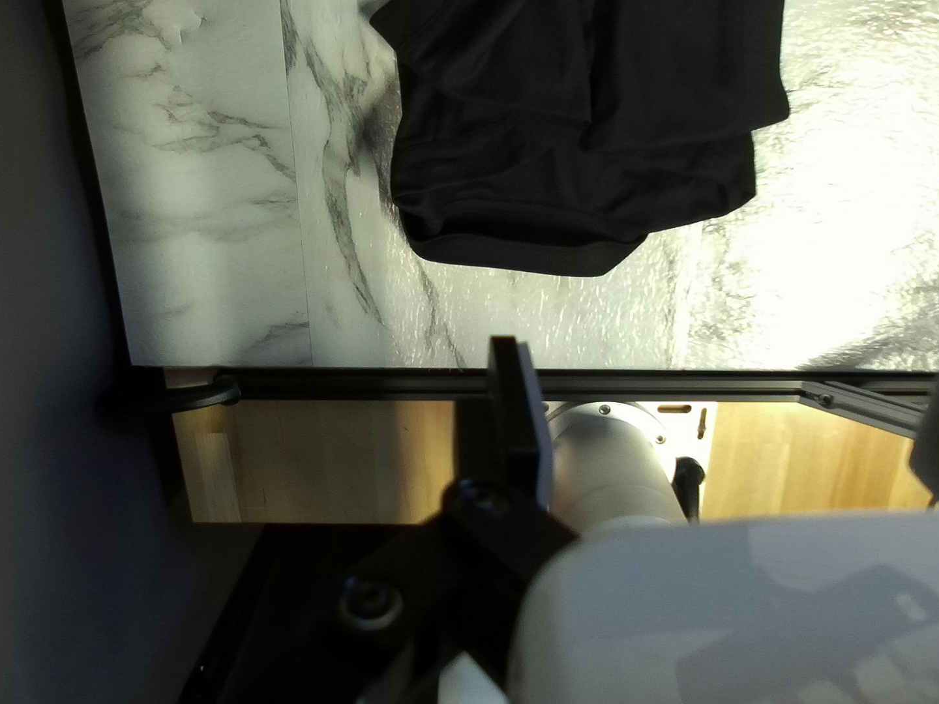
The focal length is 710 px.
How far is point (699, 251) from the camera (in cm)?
54.1
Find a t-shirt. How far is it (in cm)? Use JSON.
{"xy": [589, 103], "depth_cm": 48.0}
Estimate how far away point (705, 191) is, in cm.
51.1
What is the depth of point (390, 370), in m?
0.598
